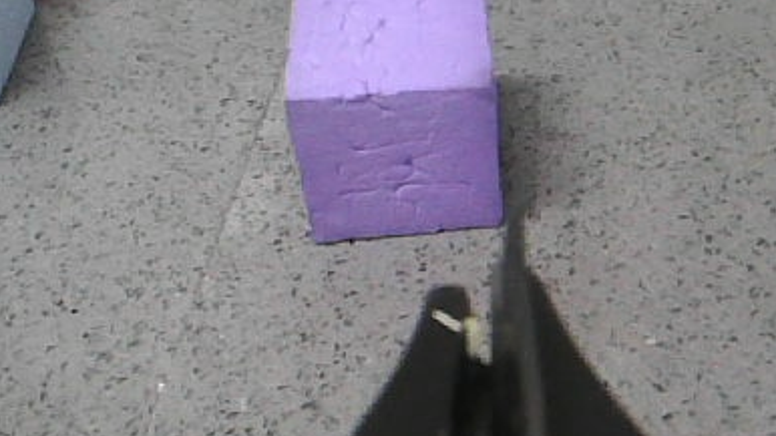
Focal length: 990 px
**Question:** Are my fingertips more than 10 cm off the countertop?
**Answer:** Yes

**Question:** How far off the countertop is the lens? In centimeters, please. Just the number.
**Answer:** 23.3

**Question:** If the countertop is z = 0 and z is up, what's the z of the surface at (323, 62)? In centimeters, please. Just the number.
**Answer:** 5.9

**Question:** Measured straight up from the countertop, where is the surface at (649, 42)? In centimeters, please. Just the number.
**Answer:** 0.0

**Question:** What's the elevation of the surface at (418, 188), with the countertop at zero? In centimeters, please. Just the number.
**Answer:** 2.1

